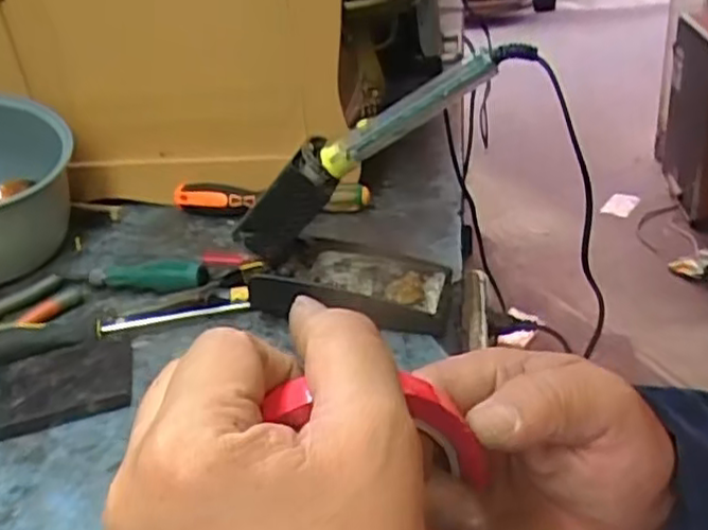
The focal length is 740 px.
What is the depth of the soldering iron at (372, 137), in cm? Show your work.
Edge pixels: (245, 247), (480, 50)
Physical size across the view ~ 23.3 cm
Apparent size = sqrt((480 - 245)**2 + (247 - 50)**2) = 307 px
Depth = focal length * physical size / apparent size = 740 * 23.3 / 307 = 56.2 cm
